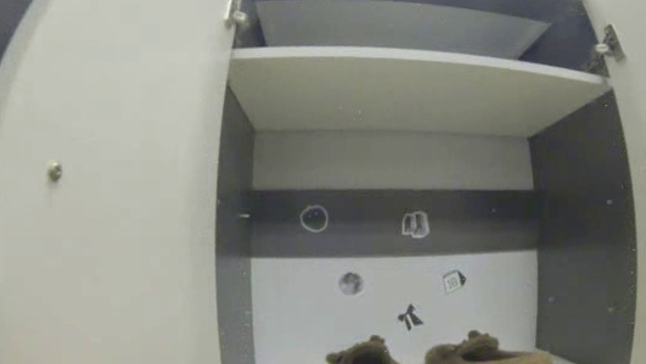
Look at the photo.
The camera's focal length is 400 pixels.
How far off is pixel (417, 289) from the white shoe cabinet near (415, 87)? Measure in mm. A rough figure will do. 349
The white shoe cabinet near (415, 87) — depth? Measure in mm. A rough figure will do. 485
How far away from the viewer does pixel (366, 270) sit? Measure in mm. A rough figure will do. 587
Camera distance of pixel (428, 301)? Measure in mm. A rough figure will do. 576
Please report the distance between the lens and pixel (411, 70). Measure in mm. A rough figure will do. 445
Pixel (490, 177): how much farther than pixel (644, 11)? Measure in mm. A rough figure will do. 283
